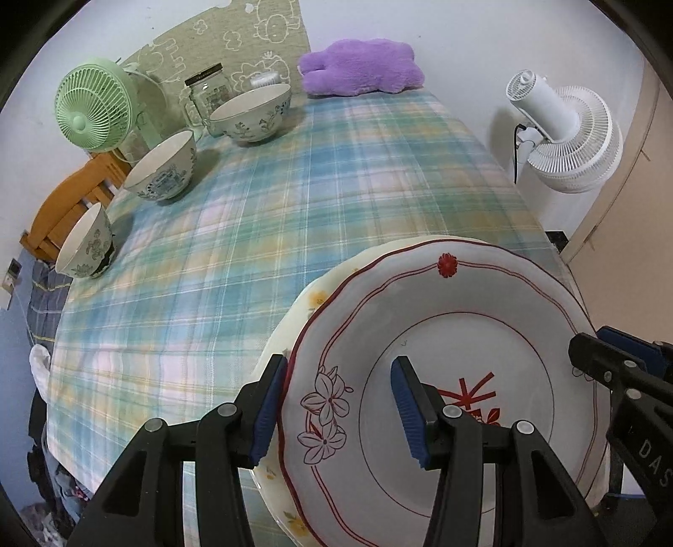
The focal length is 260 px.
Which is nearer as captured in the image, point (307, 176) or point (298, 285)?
point (298, 285)

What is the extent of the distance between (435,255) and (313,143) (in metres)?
0.26

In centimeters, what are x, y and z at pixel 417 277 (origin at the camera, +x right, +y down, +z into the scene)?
(4.1, -0.9, 13.0)

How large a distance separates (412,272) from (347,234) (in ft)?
0.32

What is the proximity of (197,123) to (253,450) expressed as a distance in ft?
2.19

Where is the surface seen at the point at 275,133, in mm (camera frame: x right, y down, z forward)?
(-98, -249, 337)

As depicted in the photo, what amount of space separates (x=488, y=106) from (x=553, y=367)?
66.1cm

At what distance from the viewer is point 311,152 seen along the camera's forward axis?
11.28 inches

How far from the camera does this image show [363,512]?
0.276 ft

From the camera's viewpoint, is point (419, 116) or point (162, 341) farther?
point (419, 116)

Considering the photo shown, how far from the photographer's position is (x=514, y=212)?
200 millimetres

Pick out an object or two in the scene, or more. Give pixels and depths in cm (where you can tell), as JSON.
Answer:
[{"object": "green desk fan", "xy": [94, 112]}, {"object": "glass jar", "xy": [206, 93]}, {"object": "purple plush", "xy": [361, 67]}, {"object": "plaid-covered table", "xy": [268, 219], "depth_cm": 24.0}]

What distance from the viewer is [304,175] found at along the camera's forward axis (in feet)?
0.87

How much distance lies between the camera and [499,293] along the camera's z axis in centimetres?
12.8

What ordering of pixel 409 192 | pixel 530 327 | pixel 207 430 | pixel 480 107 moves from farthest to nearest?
pixel 480 107 → pixel 409 192 → pixel 530 327 → pixel 207 430

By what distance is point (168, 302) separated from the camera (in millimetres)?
214

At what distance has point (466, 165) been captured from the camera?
23.9 cm

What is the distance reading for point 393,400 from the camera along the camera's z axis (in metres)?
0.12
